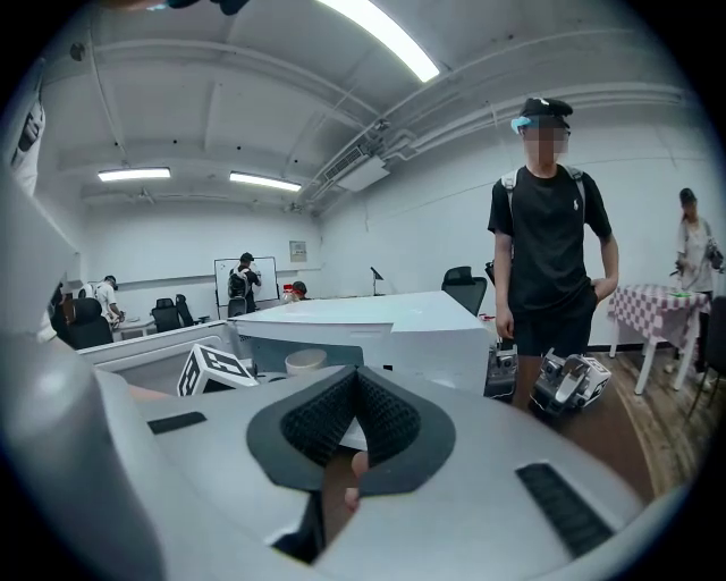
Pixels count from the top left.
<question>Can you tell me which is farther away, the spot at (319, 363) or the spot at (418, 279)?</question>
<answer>The spot at (418, 279)</answer>
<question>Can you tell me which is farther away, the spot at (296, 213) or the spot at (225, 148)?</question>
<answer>The spot at (296, 213)</answer>
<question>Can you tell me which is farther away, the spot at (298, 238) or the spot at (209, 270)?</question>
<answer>The spot at (298, 238)</answer>
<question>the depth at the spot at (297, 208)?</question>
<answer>12.5 feet</answer>
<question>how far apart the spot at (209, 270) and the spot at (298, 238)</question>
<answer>7.3 feet</answer>
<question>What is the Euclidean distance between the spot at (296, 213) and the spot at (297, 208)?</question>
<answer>1.2 feet</answer>
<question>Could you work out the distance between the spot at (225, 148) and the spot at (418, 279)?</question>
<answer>12.5 feet</answer>
